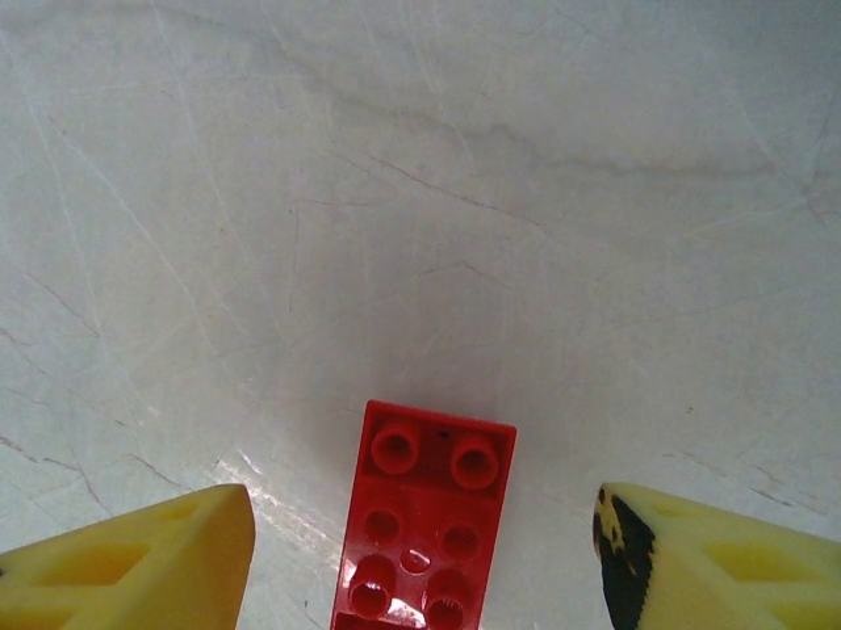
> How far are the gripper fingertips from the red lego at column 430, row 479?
0.6 inches
